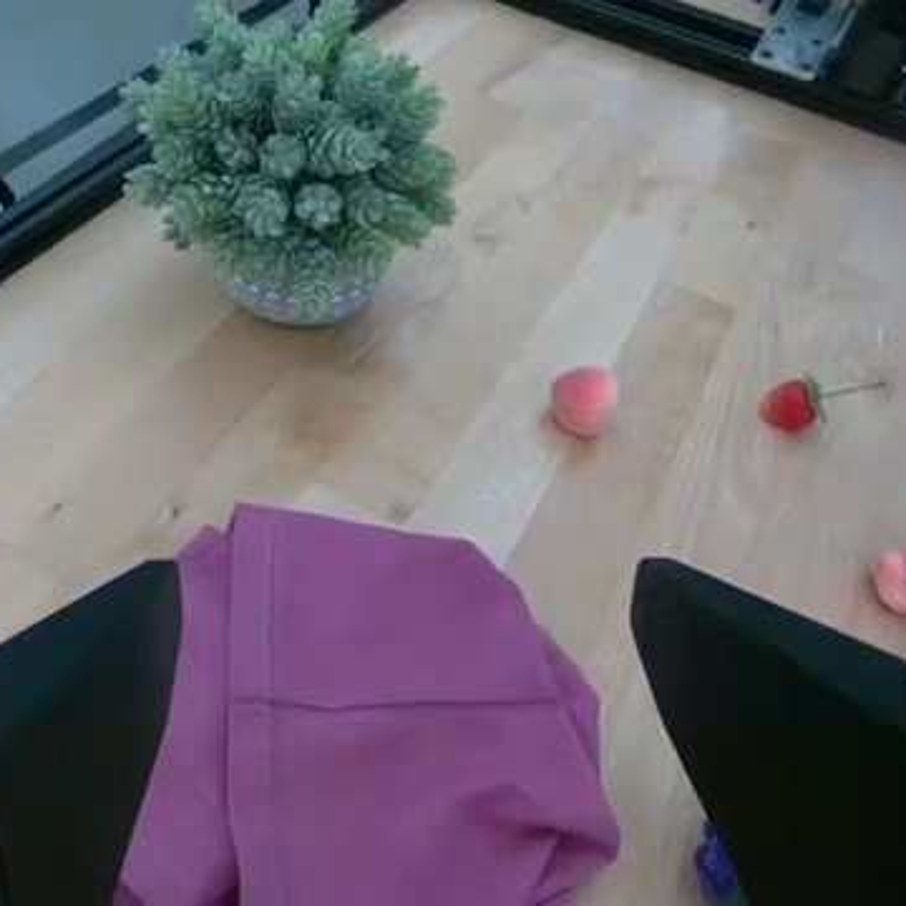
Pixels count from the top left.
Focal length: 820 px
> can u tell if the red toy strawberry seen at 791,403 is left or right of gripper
Right.
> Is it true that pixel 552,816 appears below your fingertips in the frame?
Yes.
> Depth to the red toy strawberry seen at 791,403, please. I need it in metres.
0.414 metres.
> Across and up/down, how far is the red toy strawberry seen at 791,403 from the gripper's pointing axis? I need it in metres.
0.219 metres to the right / 0.059 metres down.
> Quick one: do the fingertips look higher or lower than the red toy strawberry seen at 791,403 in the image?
Lower.
